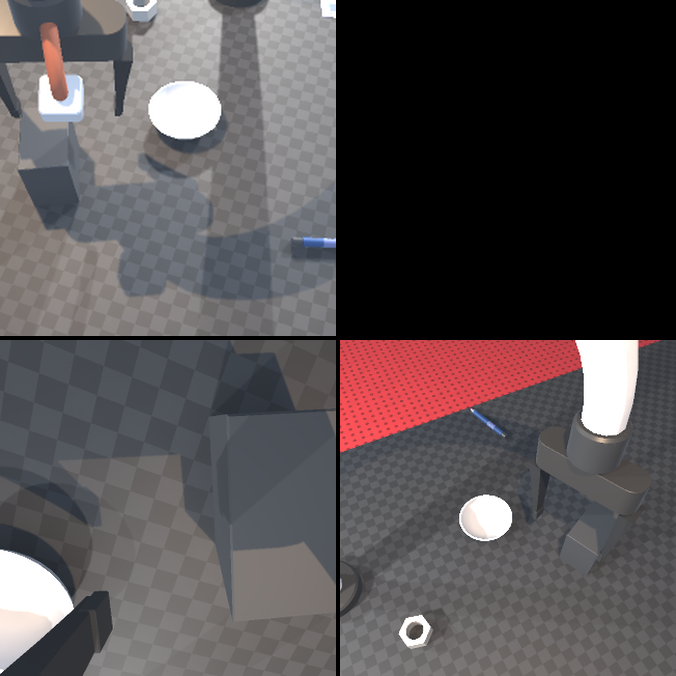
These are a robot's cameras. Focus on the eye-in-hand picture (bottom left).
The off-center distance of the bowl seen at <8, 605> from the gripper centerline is 14.4 cm left.
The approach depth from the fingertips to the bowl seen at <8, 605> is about 6.8 cm.
